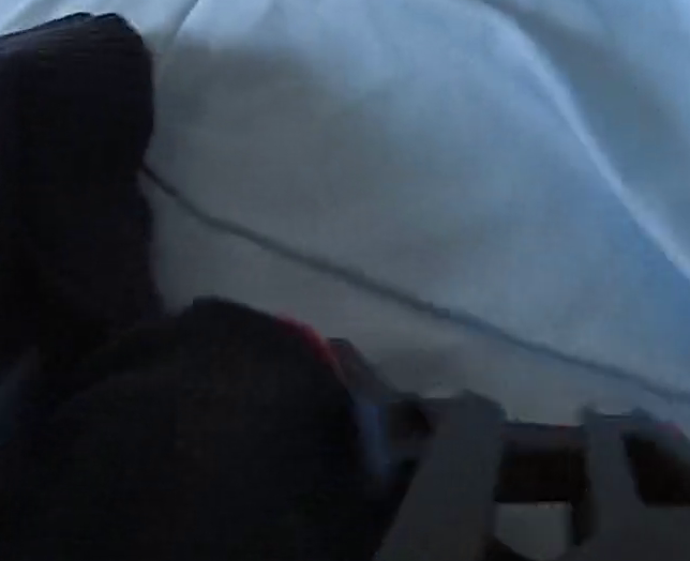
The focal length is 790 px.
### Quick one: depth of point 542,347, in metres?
About 0.155 metres from the camera.

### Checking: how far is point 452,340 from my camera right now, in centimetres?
Maybe 16.1 centimetres.

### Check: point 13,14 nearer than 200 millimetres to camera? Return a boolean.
False

